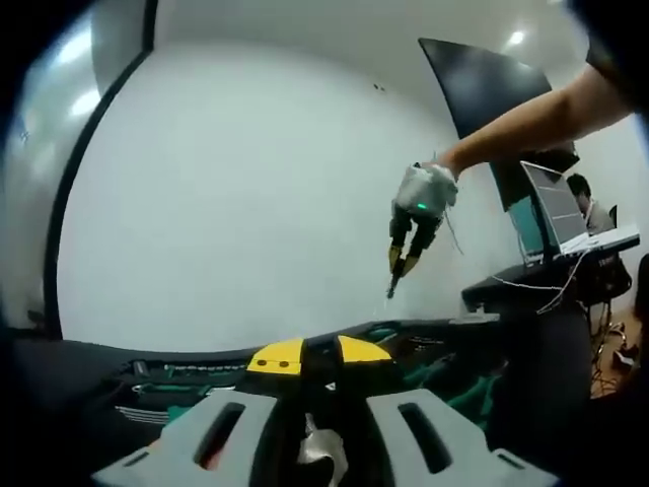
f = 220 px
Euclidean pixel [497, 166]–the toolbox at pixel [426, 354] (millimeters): 1212
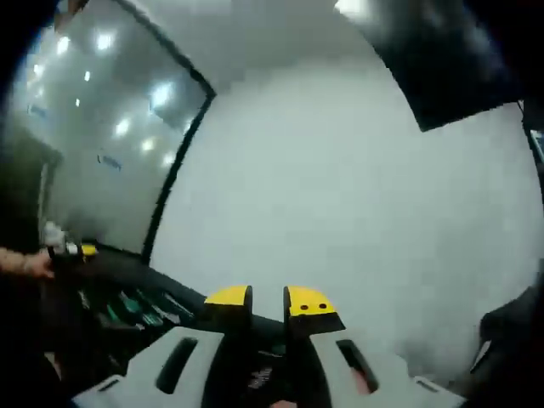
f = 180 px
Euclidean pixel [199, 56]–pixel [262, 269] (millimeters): 1626
